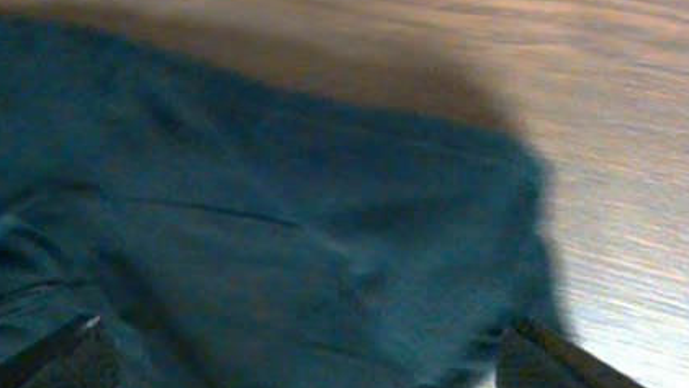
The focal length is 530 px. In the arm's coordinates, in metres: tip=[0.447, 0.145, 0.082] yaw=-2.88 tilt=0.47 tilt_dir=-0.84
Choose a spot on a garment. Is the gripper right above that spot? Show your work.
Garment: pixel (67, 175)
Where the gripper would land: (361, 255)
Error right in the image ≈ -0.114 m
Error up in the image ≈ 0.024 m
Image right, in the arm's axes = (cos(yaw), sin(yaw)) = (cos(-2.88), sin(-2.88)) = (-0.966, -0.259)
Image up, in the arm's axes = (-sin(yaw), cos(yaw)) = (0.259, -0.966)
Move = error right · image right + error up · image up = -0.114 · (-0.966, -0.259) + 0.024 · (0.259, -0.966) = (0.116, 0.006) m
Goal = tip + move = (0.447, 0.145) + (0.116, 0.006) = (0.563, 0.151) m
Distance to move = √(0.116² + 0.006²) = 0.116 m
Lined up (within 0.02 m)? 0.116 ≥ 0.02, so no
